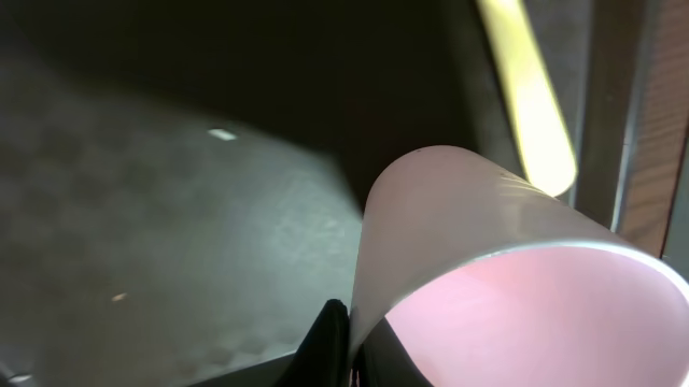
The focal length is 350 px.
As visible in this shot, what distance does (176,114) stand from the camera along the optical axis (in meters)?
0.12

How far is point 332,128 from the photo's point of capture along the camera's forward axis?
0.432 feet

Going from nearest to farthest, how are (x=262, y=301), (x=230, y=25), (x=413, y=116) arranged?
(x=230, y=25)
(x=413, y=116)
(x=262, y=301)

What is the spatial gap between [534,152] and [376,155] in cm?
6.7

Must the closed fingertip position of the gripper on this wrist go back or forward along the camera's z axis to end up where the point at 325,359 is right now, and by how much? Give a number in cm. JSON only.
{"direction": "back", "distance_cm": 3.1}

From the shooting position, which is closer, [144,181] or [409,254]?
[409,254]

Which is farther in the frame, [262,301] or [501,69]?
[262,301]

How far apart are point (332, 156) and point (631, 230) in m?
0.17

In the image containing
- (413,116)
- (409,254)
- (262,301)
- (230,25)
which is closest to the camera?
(409,254)

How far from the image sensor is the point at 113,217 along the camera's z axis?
13.1 centimetres

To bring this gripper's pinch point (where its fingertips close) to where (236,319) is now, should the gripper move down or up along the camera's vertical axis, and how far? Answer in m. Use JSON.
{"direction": "down", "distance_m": 0.025}

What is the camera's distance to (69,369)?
0.517 ft

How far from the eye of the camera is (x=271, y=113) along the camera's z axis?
0.411 feet

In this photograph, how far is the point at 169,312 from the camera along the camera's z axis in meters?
0.15

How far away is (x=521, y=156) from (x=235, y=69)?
11.9 cm

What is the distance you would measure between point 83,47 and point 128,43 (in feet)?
0.04

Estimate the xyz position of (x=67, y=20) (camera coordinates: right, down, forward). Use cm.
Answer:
(-8.3, -5.1, 10.2)

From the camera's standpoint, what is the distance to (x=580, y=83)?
14.1 cm

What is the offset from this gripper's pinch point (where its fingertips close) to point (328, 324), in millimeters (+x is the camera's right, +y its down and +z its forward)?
(-3, -5, -18)

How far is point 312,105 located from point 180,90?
45 mm

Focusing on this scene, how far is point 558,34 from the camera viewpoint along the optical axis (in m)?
0.13

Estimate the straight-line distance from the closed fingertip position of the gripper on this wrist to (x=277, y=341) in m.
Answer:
0.10

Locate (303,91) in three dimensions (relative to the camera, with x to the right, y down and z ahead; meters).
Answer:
(-0.016, -0.036, 0.124)

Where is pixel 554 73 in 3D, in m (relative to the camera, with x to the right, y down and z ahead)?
(0.082, -0.048, 0.137)

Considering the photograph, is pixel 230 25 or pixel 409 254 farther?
pixel 230 25

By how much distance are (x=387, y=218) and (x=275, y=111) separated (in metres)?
0.06

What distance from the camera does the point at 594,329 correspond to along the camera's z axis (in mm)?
105
